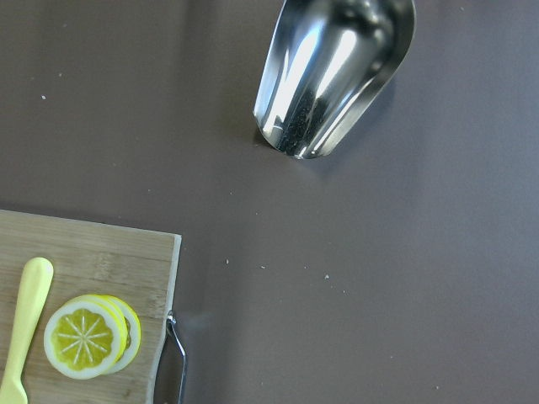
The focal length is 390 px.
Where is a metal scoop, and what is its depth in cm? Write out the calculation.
Location: (337, 68)
Edges: (267, 54), (383, 87)
Span in the image = sqrt((383 - 267)^2 + (87 - 54)^2) = 121 px
Real span ≈ 9.0 cm
Distance = focal length * real span / span in the image = 390 * 9.0 / 121 = 29.0 cm
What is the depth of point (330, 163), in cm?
31.8
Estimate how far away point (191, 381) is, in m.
0.312
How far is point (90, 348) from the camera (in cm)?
28.7
